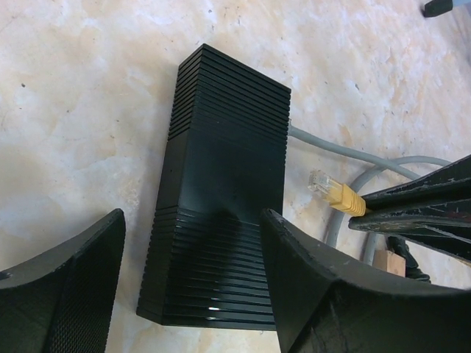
(1) If a hook dragged the yellow plug horizontally until it reached the nearer side edge of the picture, would it move left or right?
[A] right [B] left
Solution: A
(2) Suppose I mirror this picture across its horizontal axis. Would the yellow plug then appear on the right or left?
[A] left [B] right
Solution: B
